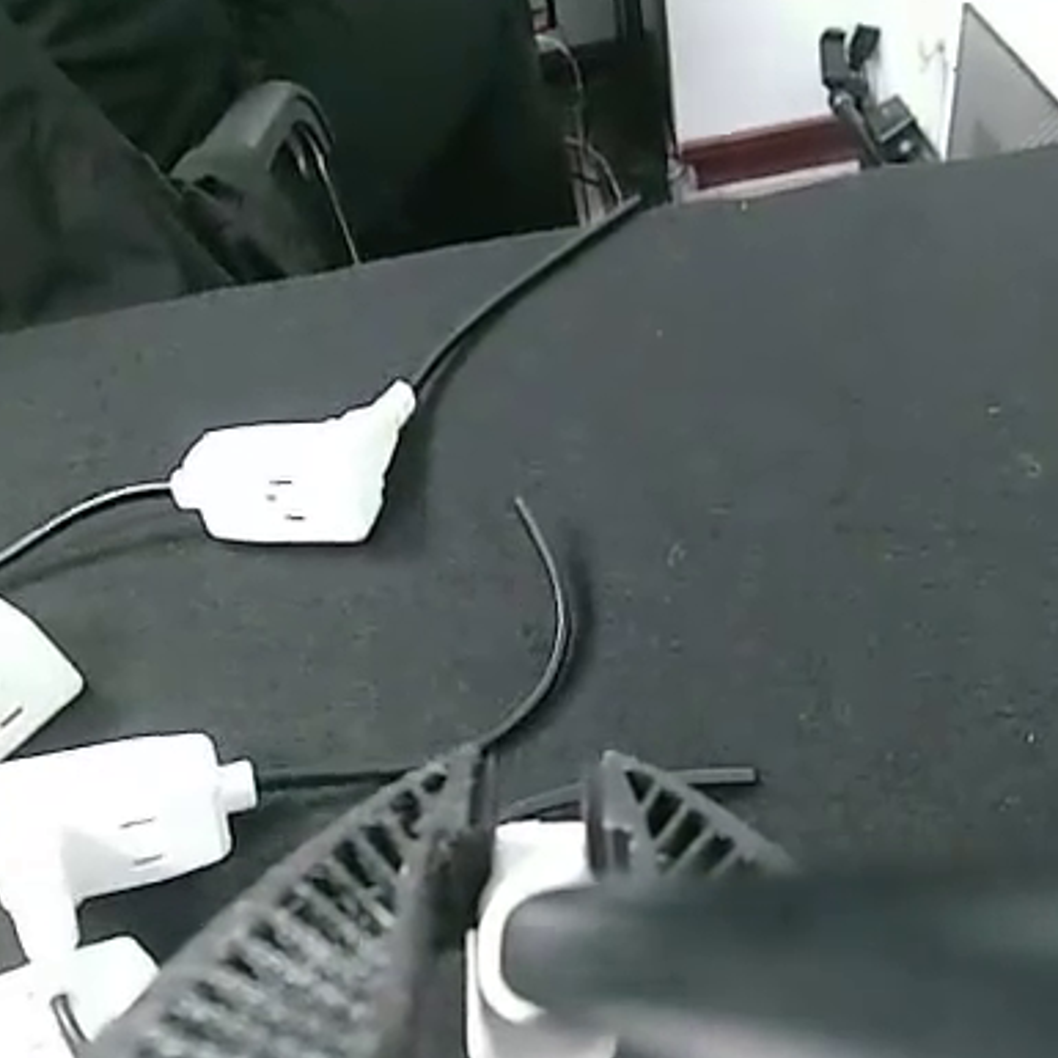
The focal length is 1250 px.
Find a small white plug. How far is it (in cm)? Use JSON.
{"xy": [287, 482], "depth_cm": 33.5}
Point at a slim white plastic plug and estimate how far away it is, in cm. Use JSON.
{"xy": [108, 817], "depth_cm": 26.3}
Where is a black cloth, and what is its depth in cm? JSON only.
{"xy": [1031, 501], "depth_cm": 30.9}
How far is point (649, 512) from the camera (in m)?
0.329
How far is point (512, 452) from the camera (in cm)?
35.4
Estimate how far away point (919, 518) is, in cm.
31.2
